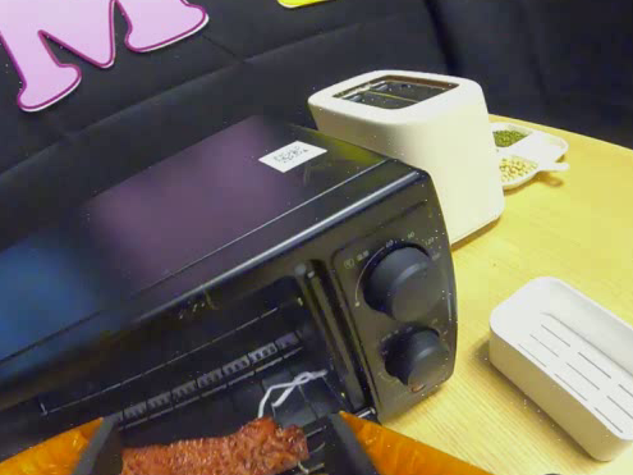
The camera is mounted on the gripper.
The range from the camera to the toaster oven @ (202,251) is 16.8 cm.
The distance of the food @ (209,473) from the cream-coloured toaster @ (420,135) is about 31.5 cm.
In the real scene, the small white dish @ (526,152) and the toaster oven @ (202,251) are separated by 50.0 cm, point to point.
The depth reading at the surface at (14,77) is 50.5 cm.
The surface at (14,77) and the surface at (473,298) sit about 73.2 cm from each other.
